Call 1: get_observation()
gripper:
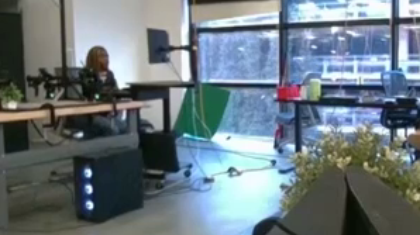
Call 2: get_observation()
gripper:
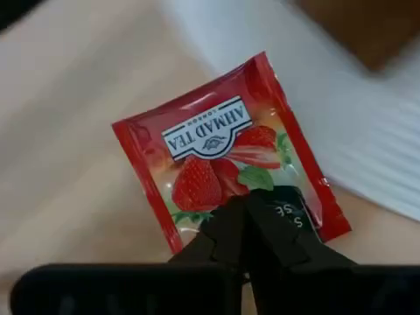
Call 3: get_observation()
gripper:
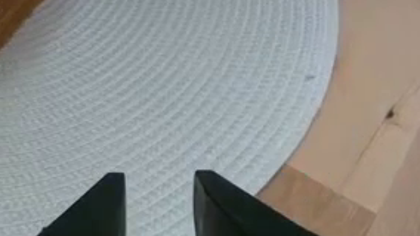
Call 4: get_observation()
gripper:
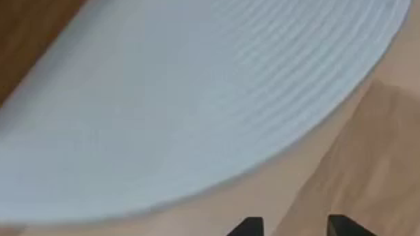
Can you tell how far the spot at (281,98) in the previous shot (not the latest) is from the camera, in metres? 0.24
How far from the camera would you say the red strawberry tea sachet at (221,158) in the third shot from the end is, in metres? 0.11
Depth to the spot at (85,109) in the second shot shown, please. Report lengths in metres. 0.12
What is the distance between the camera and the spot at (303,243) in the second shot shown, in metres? 0.07
